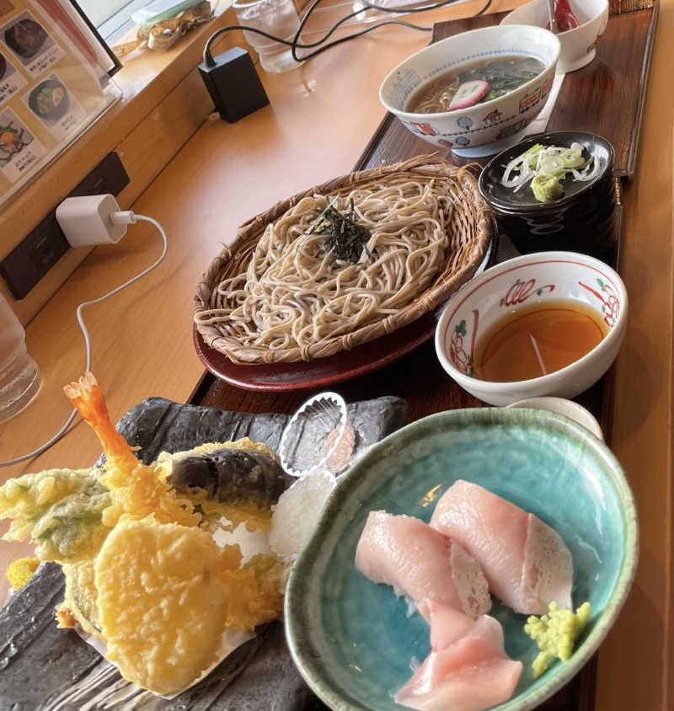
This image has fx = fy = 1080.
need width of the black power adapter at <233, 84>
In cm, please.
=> 5.1
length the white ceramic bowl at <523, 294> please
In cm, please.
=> 11.4
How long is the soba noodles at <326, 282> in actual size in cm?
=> 18.5
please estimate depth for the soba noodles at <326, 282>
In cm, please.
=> 73.4
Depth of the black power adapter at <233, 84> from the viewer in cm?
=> 108.2
